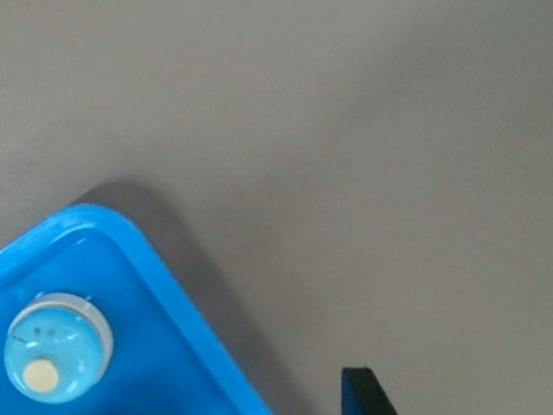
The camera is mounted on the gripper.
Query: depth from camera for the point at (397, 193)
Result: Roughly 35.2 centimetres
Query: does the point at (134, 73) sit closer to the lens than the point at (406, 379) does
Answer yes or no.
Result: Yes
Query: Find out if the point at (435, 329) is farther than 93 centimetres from the camera
Answer yes or no.
Result: No
Query: Calculate the distance from the point at (435, 329) to the point at (397, 193).
Result: Roughly 8.9 centimetres
